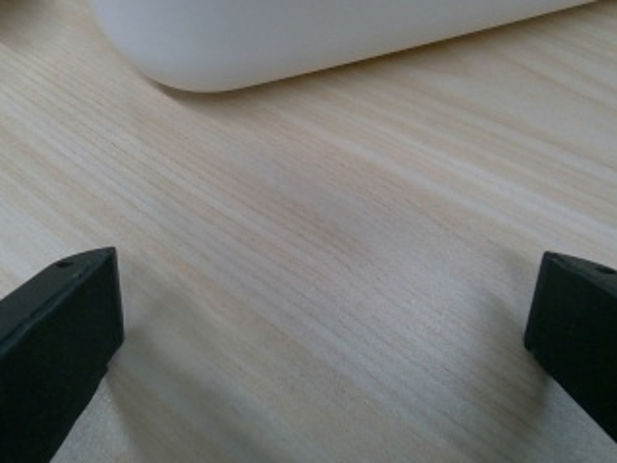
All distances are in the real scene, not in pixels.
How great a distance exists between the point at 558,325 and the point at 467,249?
0.035 m

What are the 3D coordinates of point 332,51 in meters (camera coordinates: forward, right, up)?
(0.125, 0.007, 0.054)

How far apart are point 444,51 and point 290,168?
0.232 feet

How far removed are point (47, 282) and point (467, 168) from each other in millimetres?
108

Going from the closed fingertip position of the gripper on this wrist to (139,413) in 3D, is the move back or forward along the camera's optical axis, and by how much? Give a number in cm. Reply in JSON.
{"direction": "back", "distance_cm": 2.3}

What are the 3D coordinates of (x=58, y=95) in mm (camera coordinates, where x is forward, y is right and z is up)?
(125, -78, 43)

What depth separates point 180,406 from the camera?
0.091 m

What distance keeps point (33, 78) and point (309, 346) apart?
12.1 cm

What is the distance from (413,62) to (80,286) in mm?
122

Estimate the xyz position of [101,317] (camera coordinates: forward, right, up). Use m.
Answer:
(0.072, -0.037, -0.015)

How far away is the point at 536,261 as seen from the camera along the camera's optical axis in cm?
11.2

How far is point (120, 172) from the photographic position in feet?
0.374

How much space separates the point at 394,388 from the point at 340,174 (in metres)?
0.057

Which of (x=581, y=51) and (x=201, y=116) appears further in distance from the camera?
(x=581, y=51)

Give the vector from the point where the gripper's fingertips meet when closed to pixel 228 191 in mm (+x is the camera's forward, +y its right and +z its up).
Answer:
(1, -23, 17)

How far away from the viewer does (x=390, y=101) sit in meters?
0.132

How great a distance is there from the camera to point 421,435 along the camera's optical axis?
91 mm

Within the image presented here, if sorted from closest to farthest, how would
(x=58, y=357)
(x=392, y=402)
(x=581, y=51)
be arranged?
(x=58, y=357) < (x=392, y=402) < (x=581, y=51)

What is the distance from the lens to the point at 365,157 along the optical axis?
122 mm

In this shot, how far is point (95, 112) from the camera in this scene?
0.123 metres

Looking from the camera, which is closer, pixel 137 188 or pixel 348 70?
pixel 137 188

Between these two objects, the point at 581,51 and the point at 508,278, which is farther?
the point at 581,51

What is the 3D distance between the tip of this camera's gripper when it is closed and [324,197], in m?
0.016

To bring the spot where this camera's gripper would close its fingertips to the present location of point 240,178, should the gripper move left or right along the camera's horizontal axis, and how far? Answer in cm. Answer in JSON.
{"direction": "left", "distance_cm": 2.0}

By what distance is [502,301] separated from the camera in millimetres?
106

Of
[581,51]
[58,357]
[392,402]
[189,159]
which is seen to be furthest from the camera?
[581,51]

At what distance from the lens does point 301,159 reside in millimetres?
121
